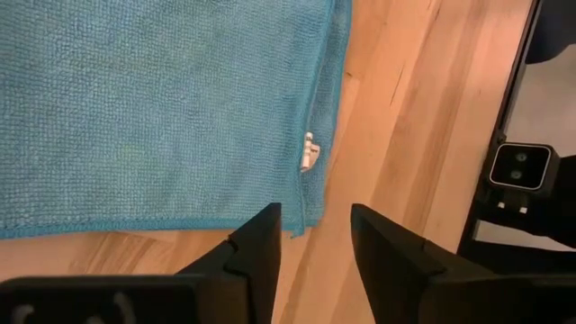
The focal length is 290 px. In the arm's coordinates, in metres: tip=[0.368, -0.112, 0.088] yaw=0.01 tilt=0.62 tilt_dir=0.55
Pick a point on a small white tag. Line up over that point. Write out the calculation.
Small white tag: at (308, 154)
Going straight down, the gripper lands at: (240, 191)
Error right in the image: about 0.046 m
Error up in the image: about 0.022 m
Image right, in the arm's axes = (cos(yaw), sin(yaw)) = (cos(0.01), sin(0.01)) = (1.000, 0.010)
Image up, in the arm's axes = (-sin(yaw), cos(yaw)) = (-0.010, 1.000)
Move = error right * image right + error up * image up = 0.046 * (1.000, 0.010) + 0.022 * (-0.010, 1.000) = (0.046, 0.022) m
Target = tip + move = (0.368, -0.112) + (0.046, 0.022) = (0.414, -0.090) m
Distance to move = sqrt(0.046^2 + 0.022^2) = 0.051 m
Lined up before the move (within 0.02 m)? 0.051 >= 0.02, so no
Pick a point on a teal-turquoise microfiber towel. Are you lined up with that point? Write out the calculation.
Teal-turquoise microfiber towel: at (153, 107)
Going straight down, the gripper lands at: (240, 191)
Error right in the image: about -0.047 m
Error up in the image: about 0.046 m
Image right, in the arm's axes = (cos(yaw), sin(yaw)) = (cos(0.01), sin(0.01)) = (1.000, 0.010)
Image up, in the arm's axes = (-sin(yaw), cos(yaw)) = (-0.010, 1.000)
Move = error right * image right + error up * image up = -0.047 * (1.000, 0.010) + 0.046 * (-0.010, 1.000) = (-0.047, 0.046) m
Target = tip + move = (0.368, -0.112) + (-0.047, 0.046) = (0.321, -0.066) m
Distance to move = sqrt((-0.047)^2 + 0.046^2) = 0.066 m
Lined up (within 0.02 m)? 0.066 >= 0.02, so no
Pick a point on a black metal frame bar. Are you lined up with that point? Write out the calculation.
Black metal frame bar: at (499, 124)
Going straight down, the gripper lands at: (240, 191)
Error right in the image: about 0.289 m
Error up in the image: about 0.051 m
Image right, in the arm's axes = (cos(yaw), sin(yaw)) = (cos(0.01), sin(0.01)) = (1.000, 0.010)
Image up, in the arm's axes = (-sin(yaw), cos(yaw)) = (-0.010, 1.000)
Move = error right * image right + error up * image up = 0.289 * (1.000, 0.010) + 0.051 * (-0.010, 1.000) = (0.288, 0.054) m
Target = tip + move = (0.368, -0.112) + (0.288, 0.054) = (0.656, -0.058) m
Distance to move = sqrt(0.288^2 + 0.054^2) = 0.293 m
Lined up (within 0.02 m)? 0.293 >= 0.02, so no
